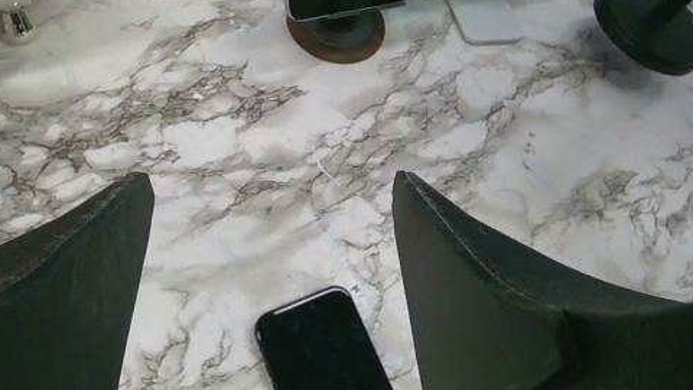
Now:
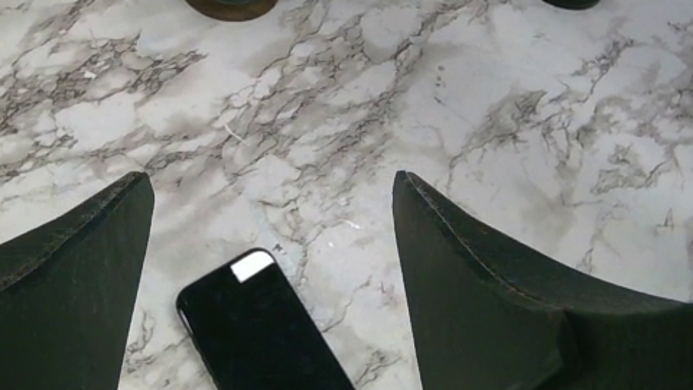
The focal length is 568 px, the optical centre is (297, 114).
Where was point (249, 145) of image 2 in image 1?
[338, 184]
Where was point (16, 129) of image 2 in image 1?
[127, 138]
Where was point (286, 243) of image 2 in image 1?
[364, 285]
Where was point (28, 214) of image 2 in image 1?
hidden
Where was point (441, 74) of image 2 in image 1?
[531, 140]
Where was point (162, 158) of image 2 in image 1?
[256, 184]
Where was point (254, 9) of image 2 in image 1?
[356, 53]
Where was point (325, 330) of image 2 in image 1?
[393, 378]
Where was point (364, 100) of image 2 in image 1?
[453, 156]
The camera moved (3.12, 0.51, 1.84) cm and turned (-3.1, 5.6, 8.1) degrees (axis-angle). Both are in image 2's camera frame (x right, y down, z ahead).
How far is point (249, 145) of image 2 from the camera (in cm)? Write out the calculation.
Match in image 1: (338, 184)
Lens distortion: small
With the camera's turn undone = (338, 184) rotated by (3.1, -5.6, -8.1) degrees = (290, 150)
Shift in x = 290 − 249 = 41 px
Pixels from centre = 290 − 297 = -7 px
Depth = (focal length × move right − pixels from centre × move ahead) / shift = (568 × 3.12 − (-7) × 1.84) / 41 = (1772.16 − (-12.88)) / 41 = 1785.04 / 41 = 43.5 cm
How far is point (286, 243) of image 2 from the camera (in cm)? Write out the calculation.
Match in image 1: (364, 285)
Lens distortion: small
With the camera's turn undone = (364, 285) rotated by (3.1, -5.6, -8.1) degrees = (328, 244)
Shift in x = 328 − 286 = 42 px
Pixels from centre = 328 − 297 = 31 px
Depth = (focal length × move right − pixels from centre × move ahead) / shift = (568 × 3.12 − 31 × 1.84) / 42 = (1772.16 − 57.04) / 42 = 1715.12 / 42 = 40.8 cm
